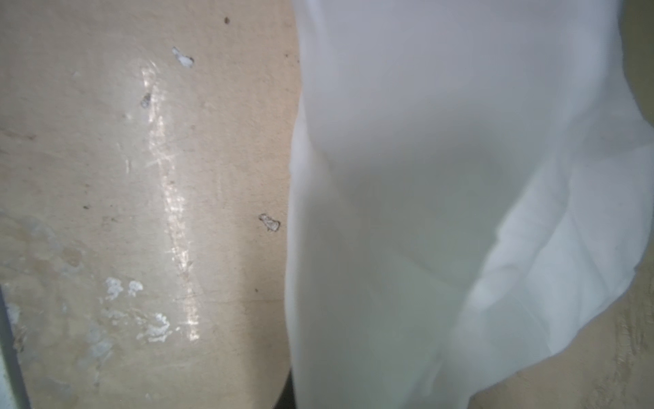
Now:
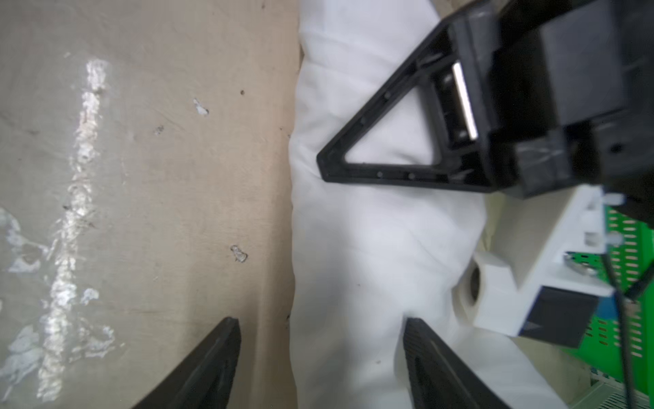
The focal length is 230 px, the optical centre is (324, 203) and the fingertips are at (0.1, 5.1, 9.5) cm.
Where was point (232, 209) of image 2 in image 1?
[250, 173]
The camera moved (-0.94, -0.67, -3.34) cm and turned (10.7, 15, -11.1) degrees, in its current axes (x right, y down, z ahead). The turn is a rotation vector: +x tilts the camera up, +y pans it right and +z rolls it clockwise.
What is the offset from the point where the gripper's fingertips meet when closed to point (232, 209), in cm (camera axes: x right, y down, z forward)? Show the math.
Match in image 1: (250, 173)
Lens distortion: small
Without the rotation = (250, 173) rotated by (-10.7, -15, 11.1) degrees = (182, 194)
Parallax in x = 182 - 232 = -50 px
Pixels from centre = 182 - 324 = -142 px
Depth = (focal length · move right - pixels from centre · move ahead) / parallax = (230 · (-0.94) - (-142) · (-3.34)) / (-50) = (-216.2 - 474.28) / (-50) = -690.48 / (-50) = 13.8 cm
Right of the camera = (x - centre x) · depth / focal length = (232 - 324) · 13.8 / 230 = -5.5 cm
Down from the camera = (y - centre y) · depth / focal length = (209 - 203) · 13.8 / 230 = 0.4 cm
Offset = (right, down, depth) - fingertips = (-5.5, 0.4, 13.8) - (0.1, 5.1, 9.5) = (-5.6, -4.7, 4.3) cm
Would closing now pinch that exact spot? no
